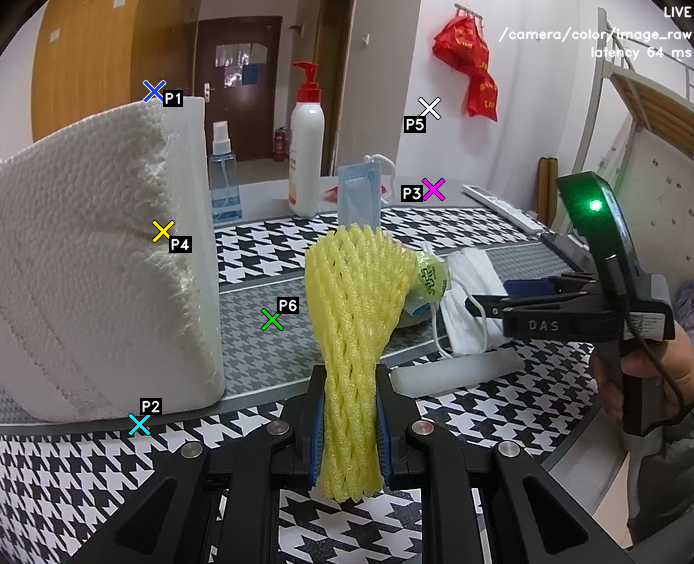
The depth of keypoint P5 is 122 cm.
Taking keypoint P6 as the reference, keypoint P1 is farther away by 142 cm.
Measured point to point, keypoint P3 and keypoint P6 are 44 cm apart.
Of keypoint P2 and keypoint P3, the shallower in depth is keypoint P2.
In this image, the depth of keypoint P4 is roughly 9 cm.
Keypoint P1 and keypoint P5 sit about 226 cm from each other.
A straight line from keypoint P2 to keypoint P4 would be 13 cm long.
